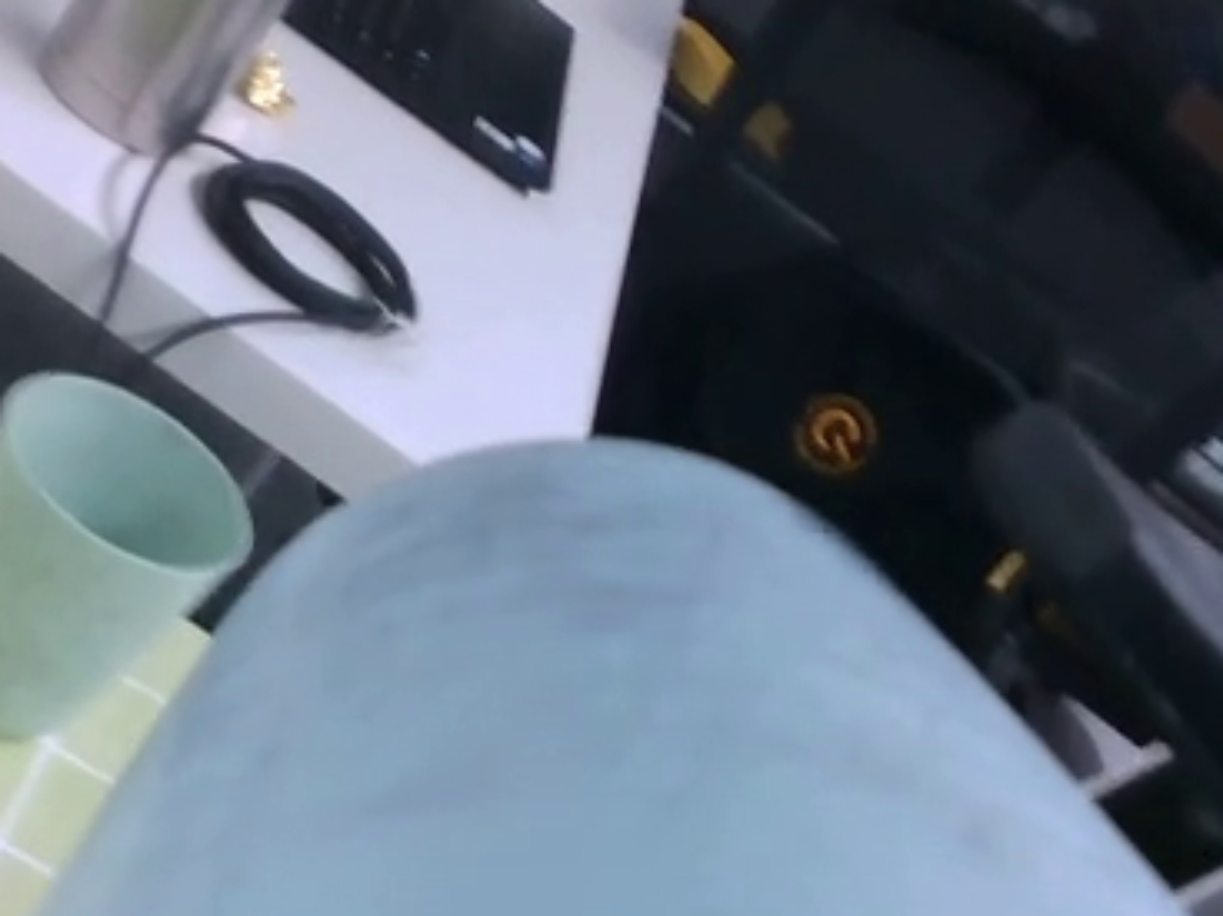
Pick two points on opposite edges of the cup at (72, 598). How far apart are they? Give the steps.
Real size ≈ 11.5 cm
Edge pixels: (11, 736), (156, 411)
Size in the image = sqrt((156 - 11)^2 + (736 - 411)^2) = 356 px
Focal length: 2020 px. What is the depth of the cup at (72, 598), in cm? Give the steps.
Depth = focal length * real size / size in the image = 2020 * 11.5 / 356 = 65.3 cm
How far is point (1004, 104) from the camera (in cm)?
217.3
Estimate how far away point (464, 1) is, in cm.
176.6
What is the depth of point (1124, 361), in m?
2.294
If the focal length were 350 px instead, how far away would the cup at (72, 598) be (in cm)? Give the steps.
Depth = focal length * real size / size in the image = 350 * 11.5 / 356 = 11.3 cm
